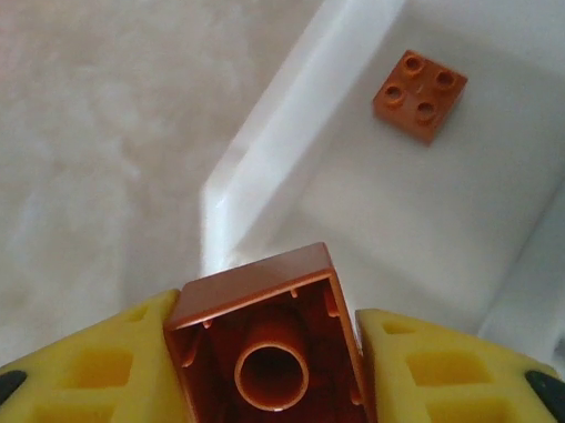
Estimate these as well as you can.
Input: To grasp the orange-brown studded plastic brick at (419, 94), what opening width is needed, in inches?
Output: Approximately 1.2in.
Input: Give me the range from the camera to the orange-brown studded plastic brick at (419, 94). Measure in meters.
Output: About 0.198m.
